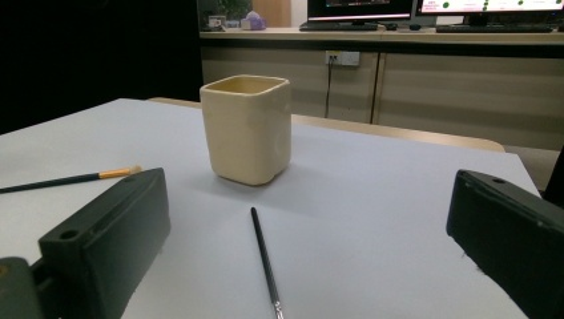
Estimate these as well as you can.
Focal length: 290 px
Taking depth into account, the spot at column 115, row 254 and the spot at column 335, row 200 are 0.268 m apart.
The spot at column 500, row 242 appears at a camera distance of 0.071 m.
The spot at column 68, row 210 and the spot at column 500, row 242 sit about 0.365 m from each other.
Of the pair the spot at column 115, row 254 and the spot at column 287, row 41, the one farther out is the spot at column 287, row 41.
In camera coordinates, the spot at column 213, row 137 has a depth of 0.325 m.
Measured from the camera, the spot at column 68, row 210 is 0.303 m away.
